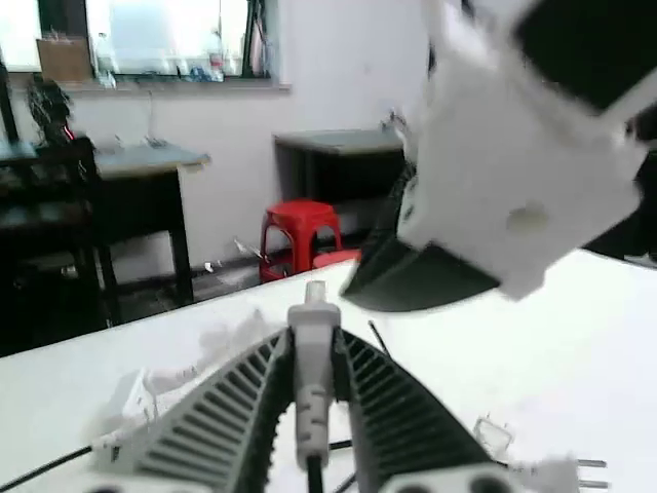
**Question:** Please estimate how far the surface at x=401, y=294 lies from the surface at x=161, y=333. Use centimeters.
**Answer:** ~35.0 centimeters

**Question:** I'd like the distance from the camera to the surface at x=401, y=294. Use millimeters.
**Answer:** ~159 millimeters

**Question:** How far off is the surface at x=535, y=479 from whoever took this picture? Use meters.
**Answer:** ~0.272 meters

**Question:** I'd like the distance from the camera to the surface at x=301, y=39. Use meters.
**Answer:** ~2.356 meters

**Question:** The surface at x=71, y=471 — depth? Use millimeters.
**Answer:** ~292 millimeters

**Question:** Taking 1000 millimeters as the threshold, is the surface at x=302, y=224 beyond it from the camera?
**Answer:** yes

